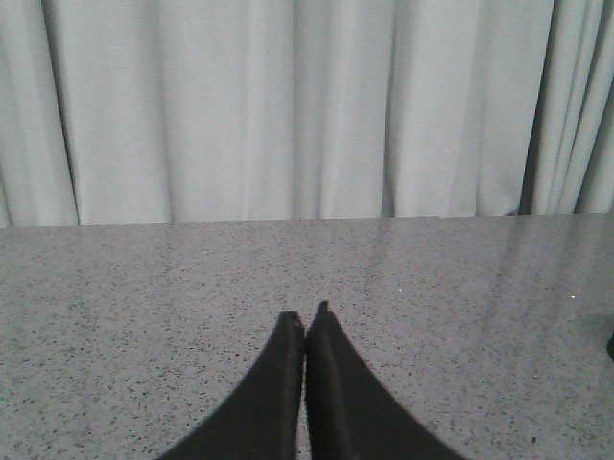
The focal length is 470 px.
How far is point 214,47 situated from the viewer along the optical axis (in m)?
0.540

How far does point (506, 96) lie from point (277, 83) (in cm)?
34.7

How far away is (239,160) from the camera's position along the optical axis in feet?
1.906

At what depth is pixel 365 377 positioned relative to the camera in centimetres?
8.3

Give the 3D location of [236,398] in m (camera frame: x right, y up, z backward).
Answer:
(-0.011, -0.030, -0.076)

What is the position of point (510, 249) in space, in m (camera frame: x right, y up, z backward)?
(0.256, -0.049, -0.599)

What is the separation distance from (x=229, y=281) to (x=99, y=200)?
0.196 meters

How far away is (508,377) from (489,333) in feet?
0.184

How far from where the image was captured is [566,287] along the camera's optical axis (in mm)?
522

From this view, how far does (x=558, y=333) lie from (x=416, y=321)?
0.428 feet

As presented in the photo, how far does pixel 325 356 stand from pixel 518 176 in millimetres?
728

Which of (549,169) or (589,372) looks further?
(549,169)

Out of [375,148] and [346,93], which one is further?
[375,148]

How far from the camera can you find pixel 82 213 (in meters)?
0.548

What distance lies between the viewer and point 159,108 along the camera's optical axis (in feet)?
1.786

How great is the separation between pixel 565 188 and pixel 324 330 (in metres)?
0.756

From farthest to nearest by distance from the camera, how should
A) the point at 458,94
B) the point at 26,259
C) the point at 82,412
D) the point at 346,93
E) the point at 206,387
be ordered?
the point at 458,94, the point at 346,93, the point at 26,259, the point at 206,387, the point at 82,412

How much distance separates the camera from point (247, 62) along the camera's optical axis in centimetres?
53.1

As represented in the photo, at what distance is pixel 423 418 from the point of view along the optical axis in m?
0.326

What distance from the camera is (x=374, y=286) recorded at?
0.486m

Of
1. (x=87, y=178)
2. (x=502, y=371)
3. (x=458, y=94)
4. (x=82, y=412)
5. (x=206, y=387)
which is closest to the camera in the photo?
(x=82, y=412)

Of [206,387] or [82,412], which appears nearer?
[82,412]

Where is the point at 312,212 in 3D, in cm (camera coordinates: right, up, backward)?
(0.6, -0.2, -64.8)
